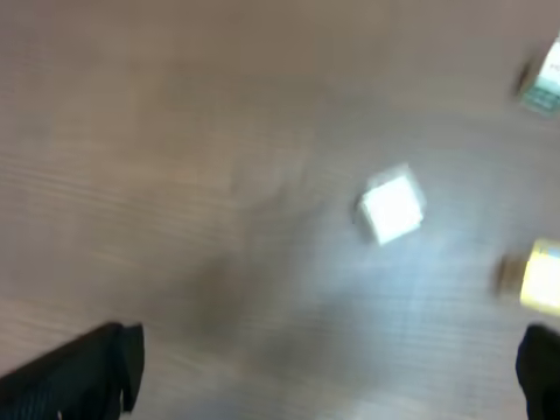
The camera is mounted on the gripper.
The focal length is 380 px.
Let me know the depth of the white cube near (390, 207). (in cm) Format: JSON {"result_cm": 23.8}
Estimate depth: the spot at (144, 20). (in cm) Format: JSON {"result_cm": 31.4}
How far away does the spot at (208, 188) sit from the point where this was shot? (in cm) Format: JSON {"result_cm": 28.3}
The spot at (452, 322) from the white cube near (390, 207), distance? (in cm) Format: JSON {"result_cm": 9.3}
